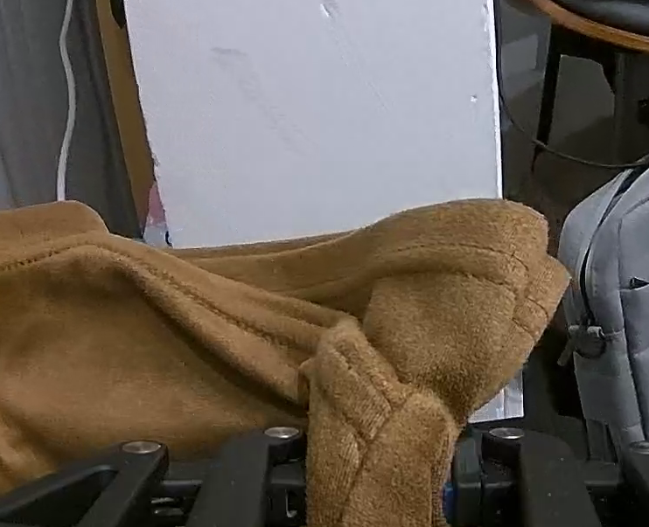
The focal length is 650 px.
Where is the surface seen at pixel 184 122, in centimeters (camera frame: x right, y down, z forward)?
(-9.5, -9.4, 42.6)

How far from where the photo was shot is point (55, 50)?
761 mm

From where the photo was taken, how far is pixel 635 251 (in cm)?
41.0

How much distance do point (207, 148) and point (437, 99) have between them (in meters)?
0.157

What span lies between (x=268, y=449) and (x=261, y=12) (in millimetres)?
337

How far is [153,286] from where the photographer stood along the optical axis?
173 mm

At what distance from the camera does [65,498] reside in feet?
0.250

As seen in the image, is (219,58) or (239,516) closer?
(239,516)

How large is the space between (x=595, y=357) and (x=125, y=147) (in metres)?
0.651

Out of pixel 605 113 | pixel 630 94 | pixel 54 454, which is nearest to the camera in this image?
pixel 54 454

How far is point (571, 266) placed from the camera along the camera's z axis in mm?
426

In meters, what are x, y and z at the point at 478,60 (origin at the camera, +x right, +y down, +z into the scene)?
(0.089, -0.119, 0.361)

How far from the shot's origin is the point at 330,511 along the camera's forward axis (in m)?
0.092

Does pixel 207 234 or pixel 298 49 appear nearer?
pixel 298 49

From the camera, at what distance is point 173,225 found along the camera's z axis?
46.5 cm

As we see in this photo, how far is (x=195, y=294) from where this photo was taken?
6.67 inches

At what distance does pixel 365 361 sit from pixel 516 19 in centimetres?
90.0

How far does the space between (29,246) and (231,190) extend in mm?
250

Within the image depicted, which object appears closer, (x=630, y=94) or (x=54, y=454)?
(x=54, y=454)

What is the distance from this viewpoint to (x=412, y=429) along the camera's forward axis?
0.096 meters

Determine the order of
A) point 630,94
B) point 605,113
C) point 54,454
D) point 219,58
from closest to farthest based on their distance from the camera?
point 54,454 < point 219,58 < point 630,94 < point 605,113

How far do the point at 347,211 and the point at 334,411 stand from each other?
328 mm

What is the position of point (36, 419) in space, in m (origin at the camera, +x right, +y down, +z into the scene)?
(-0.091, 0.048, 0.187)
